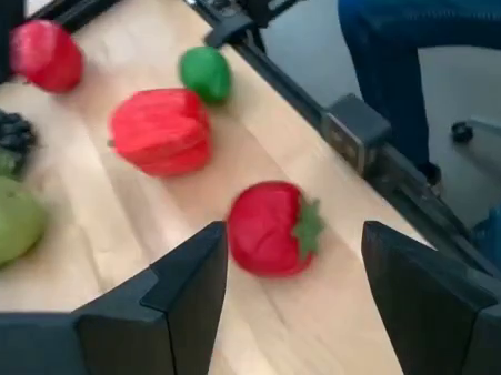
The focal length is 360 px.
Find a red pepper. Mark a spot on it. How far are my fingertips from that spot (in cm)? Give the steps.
Where the fingertips would meet: pixel (294, 241), depth ≈ 11.0 cm
Red pepper: pixel (160, 131), depth ≈ 29.2 cm
Ahead = object depth - fingertip depth = 29.2 - 11.0 = 18.2 cm
Right of the fingertips ≈ -9.1 cm
Down from the fingertips ≈ -5.8 cm
Total distance = √(ahead² + right² + down²) = √(18.2² + (-9.1)² + (-5.8)²) = 21.2 cm
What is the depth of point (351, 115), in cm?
25.2
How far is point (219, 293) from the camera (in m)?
0.095
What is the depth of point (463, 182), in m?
0.971
